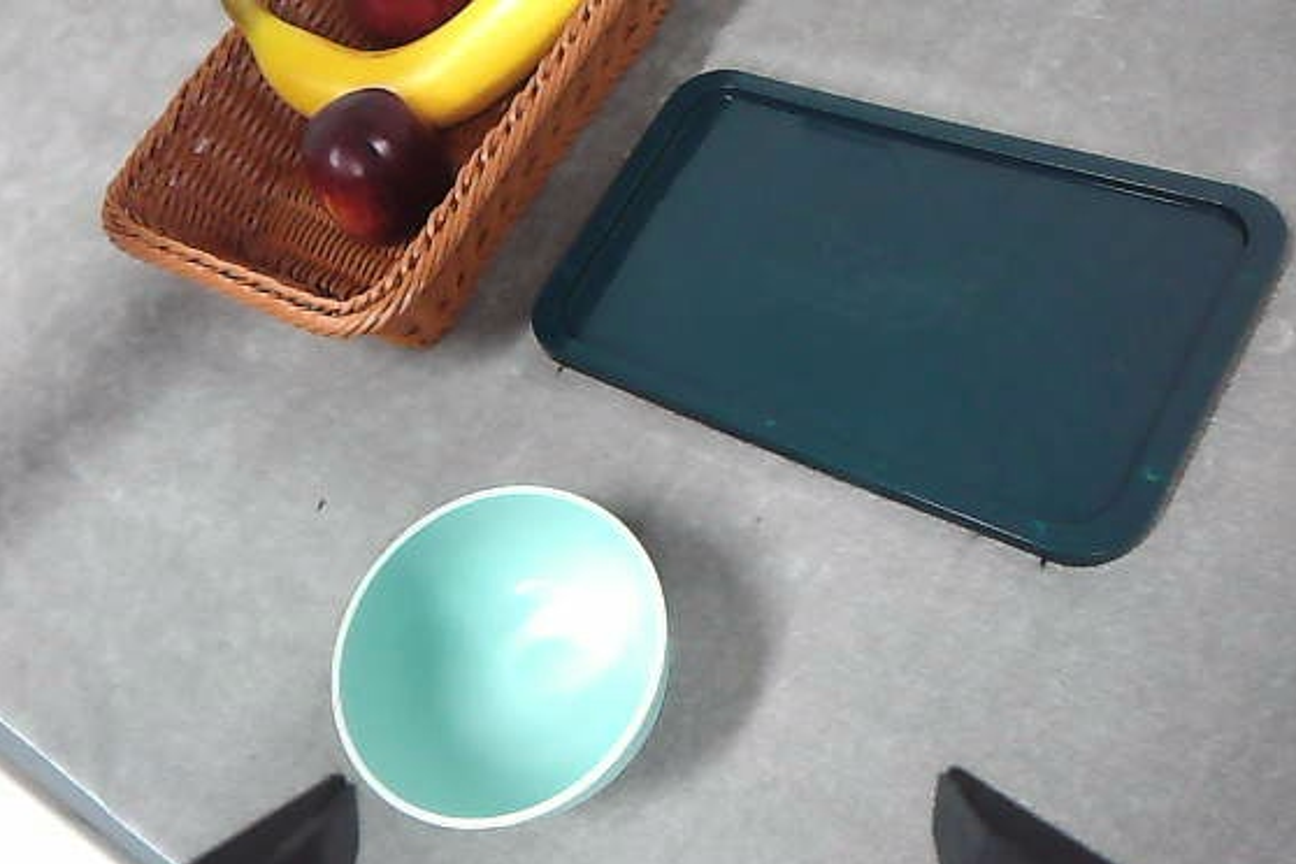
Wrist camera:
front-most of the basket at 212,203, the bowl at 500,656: the bowl
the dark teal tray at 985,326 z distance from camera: 40.4 centimeters
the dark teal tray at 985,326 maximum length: 26.7 centimeters
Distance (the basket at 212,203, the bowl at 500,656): 29.1 centimeters
